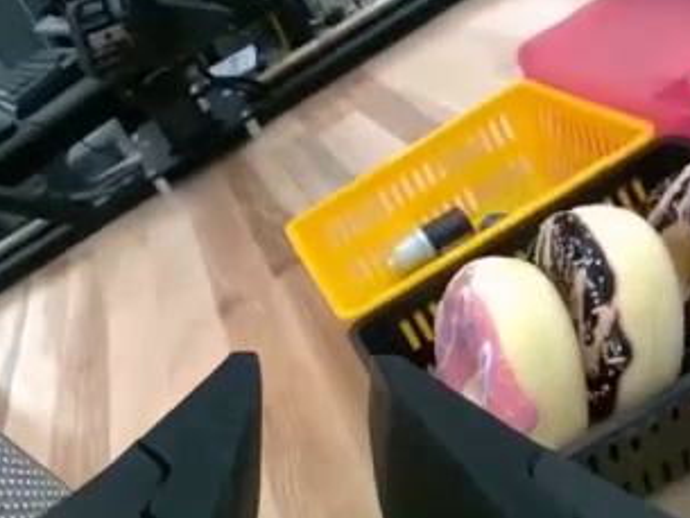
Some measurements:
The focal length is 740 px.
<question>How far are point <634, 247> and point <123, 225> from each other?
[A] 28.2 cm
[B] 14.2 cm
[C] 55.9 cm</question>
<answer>C</answer>
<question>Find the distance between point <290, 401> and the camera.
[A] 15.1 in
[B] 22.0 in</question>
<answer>A</answer>
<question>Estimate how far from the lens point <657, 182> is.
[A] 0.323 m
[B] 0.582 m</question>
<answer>A</answer>
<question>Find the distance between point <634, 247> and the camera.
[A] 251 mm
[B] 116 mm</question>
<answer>A</answer>
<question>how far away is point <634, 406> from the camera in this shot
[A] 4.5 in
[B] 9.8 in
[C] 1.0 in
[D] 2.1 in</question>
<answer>B</answer>
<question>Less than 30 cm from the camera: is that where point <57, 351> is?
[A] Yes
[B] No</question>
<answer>B</answer>
